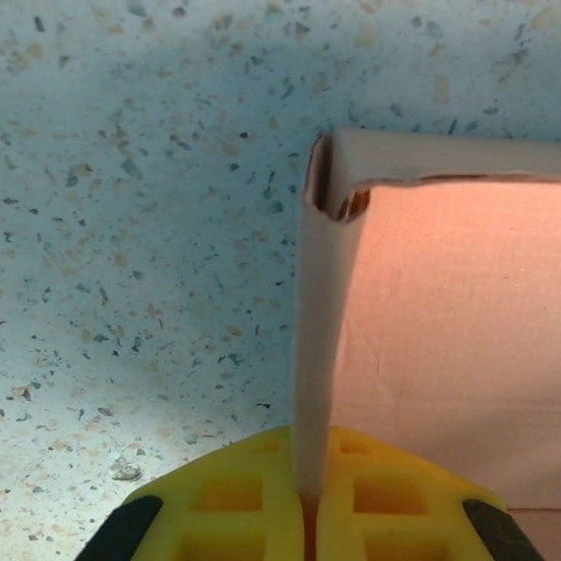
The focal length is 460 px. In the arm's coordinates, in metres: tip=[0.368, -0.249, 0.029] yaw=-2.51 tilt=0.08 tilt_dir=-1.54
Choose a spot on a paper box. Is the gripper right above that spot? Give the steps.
Paper box: at (487, 283)
Spot straight below the gripper: (307, 389)
Error right in the picture ≈ 0.037 m
Error up in the picture ≈ 0.030 m
Picture right, in the arm's axes = (cos(yaw), sin(yaw)) = (cos(-2.51), sin(-2.51)) = (-0.807, -0.590)
Picture up, in the arm's axes = (-sin(yaw), cos(yaw)) = (0.590, -0.807)
Move = error right × picture right + error up × picture up = 0.037 × (-0.807, -0.590) + 0.030 × (0.590, -0.807) = (-0.012, -0.046) m
New position = tip + move = (0.368, -0.249) + (-0.012, -0.046) = (0.356, -0.295) m
Distance to move = √((-0.012)² + (-0.046)²) = 0.048 m
Lined up (within 0.02 m)? 0.048 ≥ 0.02, so no
